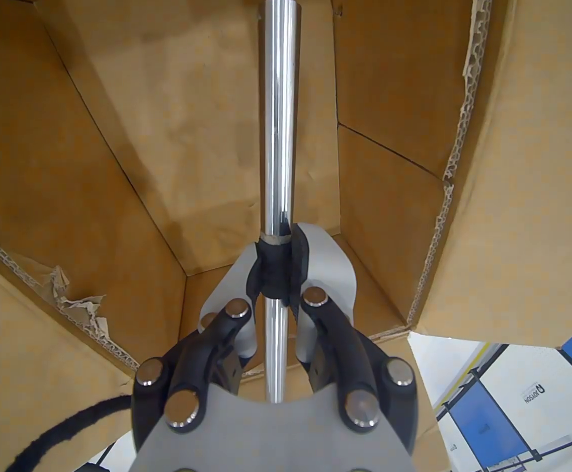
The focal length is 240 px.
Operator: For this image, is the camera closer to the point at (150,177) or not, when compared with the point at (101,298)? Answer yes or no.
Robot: No.
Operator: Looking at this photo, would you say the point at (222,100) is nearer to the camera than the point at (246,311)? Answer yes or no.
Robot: No.
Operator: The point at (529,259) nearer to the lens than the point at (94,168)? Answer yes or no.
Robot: Yes.
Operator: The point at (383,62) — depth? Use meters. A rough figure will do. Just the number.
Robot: 0.15
